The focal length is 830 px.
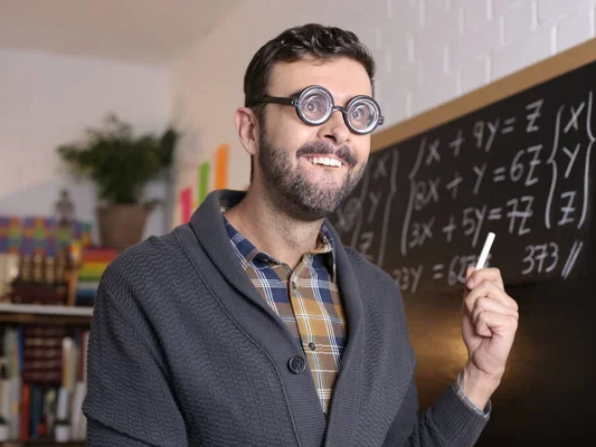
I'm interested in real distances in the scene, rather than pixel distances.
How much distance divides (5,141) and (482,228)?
3.28 meters

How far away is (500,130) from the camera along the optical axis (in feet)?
6.67

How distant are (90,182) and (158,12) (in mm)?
1168

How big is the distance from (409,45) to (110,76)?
2.70 m

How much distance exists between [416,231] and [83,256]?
91.4 inches

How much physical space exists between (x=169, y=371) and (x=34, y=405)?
3009 mm

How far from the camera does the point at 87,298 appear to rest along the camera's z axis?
164 inches

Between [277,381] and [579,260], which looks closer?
[277,381]

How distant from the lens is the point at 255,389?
3.85 ft

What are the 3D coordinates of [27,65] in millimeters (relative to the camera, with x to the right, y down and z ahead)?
(-1506, -881, 4645)

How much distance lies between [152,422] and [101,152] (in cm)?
346

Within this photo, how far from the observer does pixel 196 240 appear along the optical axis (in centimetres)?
131

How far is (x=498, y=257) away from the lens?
6.47 ft

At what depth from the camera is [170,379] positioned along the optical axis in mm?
1172

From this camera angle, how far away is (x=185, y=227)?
4.39 ft

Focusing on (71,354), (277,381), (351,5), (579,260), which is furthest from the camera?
(71,354)

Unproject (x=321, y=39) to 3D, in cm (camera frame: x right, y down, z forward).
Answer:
(4, -29, 131)

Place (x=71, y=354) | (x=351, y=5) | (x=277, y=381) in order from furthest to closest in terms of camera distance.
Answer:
(x=71, y=354)
(x=351, y=5)
(x=277, y=381)

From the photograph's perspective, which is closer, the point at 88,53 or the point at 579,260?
the point at 579,260

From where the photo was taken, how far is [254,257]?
132cm

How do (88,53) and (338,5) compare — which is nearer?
(338,5)

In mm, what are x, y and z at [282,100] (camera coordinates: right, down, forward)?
(-24, -193, 1295)

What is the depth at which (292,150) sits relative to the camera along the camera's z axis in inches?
50.3
